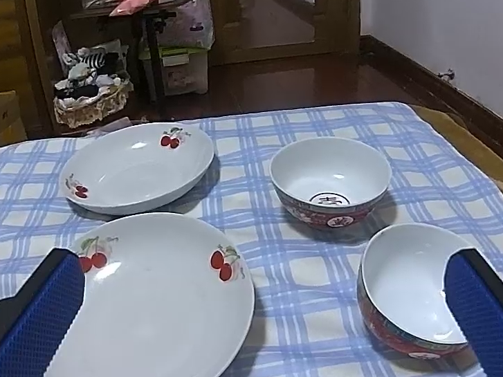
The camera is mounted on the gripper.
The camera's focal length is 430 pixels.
Compared with the patterned bowl at (329, 183), the cherry plate at (164, 317) sits to the left in the photo.
The answer for where the cherry plate at (164, 317) is vertically in the image relative to the patterned bowl at (329, 183) is down.
